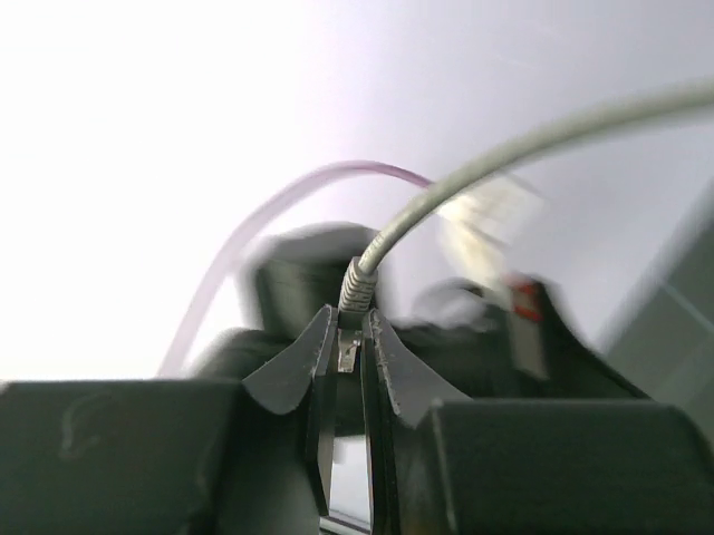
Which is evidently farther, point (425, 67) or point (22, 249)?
point (22, 249)

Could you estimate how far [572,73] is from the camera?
433 mm

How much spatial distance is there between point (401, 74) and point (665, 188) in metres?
0.305

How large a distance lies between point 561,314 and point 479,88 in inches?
12.22

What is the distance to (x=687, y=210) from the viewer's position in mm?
437

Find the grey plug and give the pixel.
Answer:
(355, 292)

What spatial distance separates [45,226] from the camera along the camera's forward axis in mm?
600

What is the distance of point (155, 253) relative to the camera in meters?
0.593

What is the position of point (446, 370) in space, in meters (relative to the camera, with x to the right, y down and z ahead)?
(0.045, 0.053, 0.224)

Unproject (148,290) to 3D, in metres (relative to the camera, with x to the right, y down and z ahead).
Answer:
(-0.301, 0.033, 0.623)

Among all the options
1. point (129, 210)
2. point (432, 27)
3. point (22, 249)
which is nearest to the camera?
point (432, 27)

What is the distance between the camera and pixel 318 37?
1.487 ft

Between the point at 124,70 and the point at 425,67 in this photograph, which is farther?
the point at 124,70

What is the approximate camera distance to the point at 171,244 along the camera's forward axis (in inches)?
22.98

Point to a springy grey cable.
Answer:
(536, 138)

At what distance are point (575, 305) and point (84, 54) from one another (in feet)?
2.118

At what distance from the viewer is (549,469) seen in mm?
34

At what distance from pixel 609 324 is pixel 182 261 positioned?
0.538 metres

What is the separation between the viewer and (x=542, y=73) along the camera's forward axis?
437 millimetres
